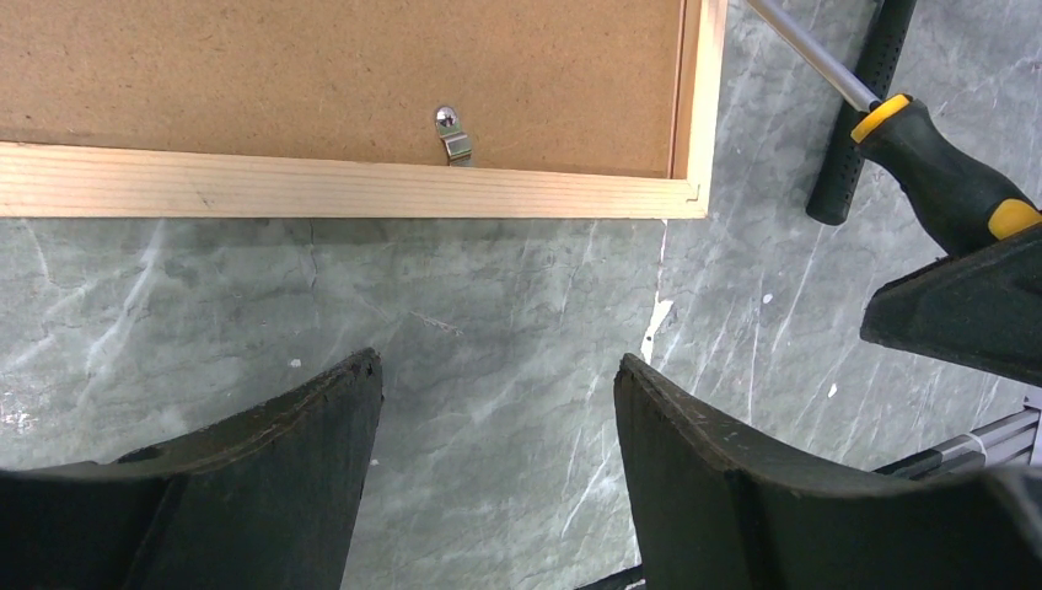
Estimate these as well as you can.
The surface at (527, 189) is 20 mm above the table.
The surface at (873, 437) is 0 mm above the table.
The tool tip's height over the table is 39 mm.
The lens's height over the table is 163 mm.
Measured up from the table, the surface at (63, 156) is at 20 mm.
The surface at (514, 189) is 20 mm above the table.
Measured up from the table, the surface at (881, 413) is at 0 mm.
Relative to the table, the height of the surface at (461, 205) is 20 mm.
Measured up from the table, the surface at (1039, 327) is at 125 mm.
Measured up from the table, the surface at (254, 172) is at 20 mm.
